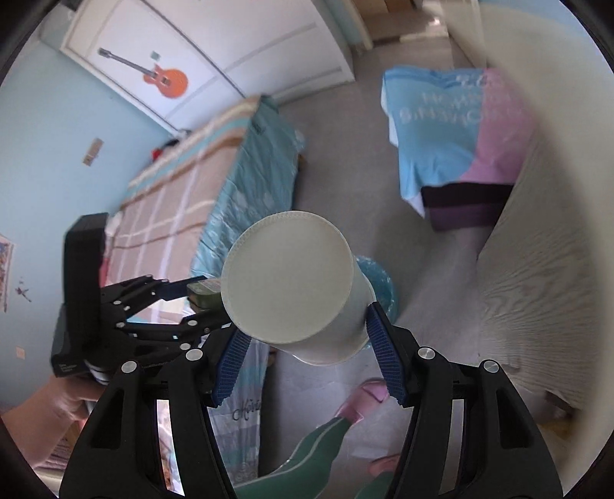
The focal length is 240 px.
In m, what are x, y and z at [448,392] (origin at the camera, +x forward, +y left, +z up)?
(0.054, -0.042, -0.043)

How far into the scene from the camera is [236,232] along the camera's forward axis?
2.403 feet

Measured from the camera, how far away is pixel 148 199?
109.1 cm

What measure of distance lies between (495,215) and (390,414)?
754 millimetres

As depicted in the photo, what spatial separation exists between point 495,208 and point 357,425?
862 mm

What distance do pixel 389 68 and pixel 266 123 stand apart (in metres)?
1.105

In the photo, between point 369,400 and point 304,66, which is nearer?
point 369,400

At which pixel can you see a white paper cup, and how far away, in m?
[292, 284], 0.086 m

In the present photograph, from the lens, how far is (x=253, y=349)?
739 millimetres

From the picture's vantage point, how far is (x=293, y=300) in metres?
0.084

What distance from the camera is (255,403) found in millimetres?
698

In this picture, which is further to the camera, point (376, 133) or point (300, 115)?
point (300, 115)

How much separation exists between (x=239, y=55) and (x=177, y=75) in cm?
54.0

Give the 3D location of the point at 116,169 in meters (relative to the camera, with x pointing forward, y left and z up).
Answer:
(1.404, 1.655, 0.708)

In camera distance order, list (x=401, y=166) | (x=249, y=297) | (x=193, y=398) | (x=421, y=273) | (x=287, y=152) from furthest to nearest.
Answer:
(x=287, y=152), (x=421, y=273), (x=401, y=166), (x=249, y=297), (x=193, y=398)

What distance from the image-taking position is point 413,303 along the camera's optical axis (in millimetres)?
747

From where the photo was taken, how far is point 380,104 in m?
1.122

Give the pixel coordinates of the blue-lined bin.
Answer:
[378, 284]

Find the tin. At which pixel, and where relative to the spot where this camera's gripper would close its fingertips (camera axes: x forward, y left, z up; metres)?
(203, 294), offset (0.064, 0.097, -0.001)

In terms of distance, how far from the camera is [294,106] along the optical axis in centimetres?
148.4
